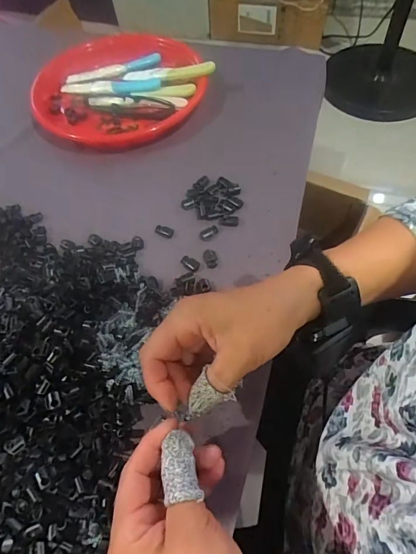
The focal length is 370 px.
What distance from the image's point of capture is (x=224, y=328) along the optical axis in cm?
25.4

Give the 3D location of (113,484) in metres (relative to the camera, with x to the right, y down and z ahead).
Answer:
(-0.075, 0.166, 0.292)

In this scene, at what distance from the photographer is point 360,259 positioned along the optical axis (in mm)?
290

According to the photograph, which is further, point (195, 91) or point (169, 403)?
point (195, 91)

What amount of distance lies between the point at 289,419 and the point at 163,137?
0.433 meters

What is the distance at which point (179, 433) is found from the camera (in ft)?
0.824

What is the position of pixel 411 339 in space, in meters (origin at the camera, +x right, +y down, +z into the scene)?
(0.144, 0.044, 0.258)

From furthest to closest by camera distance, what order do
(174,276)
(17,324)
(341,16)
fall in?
(341,16), (174,276), (17,324)

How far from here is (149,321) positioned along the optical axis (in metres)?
0.358

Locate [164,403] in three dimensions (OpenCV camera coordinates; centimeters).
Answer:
(-3.0, 8.9, 25.7)

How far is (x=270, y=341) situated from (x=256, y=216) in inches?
8.49

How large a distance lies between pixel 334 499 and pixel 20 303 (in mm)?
317

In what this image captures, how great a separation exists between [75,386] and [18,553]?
11.9 centimetres

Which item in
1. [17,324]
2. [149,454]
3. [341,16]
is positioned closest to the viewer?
[149,454]

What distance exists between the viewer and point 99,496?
28.9 cm

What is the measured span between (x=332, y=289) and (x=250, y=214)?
0.187m

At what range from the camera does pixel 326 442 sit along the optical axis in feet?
1.036

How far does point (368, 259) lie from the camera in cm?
28.9

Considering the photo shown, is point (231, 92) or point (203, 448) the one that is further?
point (231, 92)

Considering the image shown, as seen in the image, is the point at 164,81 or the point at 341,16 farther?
the point at 341,16

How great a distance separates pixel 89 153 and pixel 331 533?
0.512 meters

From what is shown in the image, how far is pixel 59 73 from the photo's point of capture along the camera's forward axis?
0.618 metres

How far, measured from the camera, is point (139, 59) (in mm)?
616
